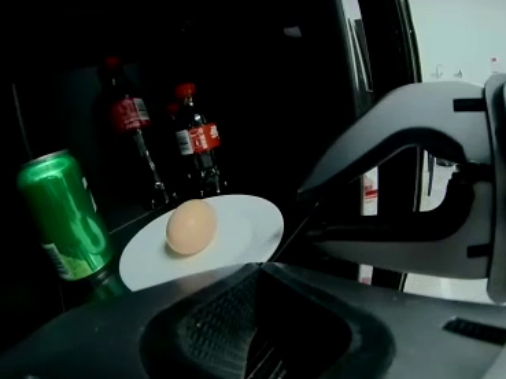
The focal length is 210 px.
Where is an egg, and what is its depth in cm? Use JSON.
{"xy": [192, 225], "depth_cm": 17.1}
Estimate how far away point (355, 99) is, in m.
0.229
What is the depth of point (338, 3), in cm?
19.4
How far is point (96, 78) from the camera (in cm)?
26.6
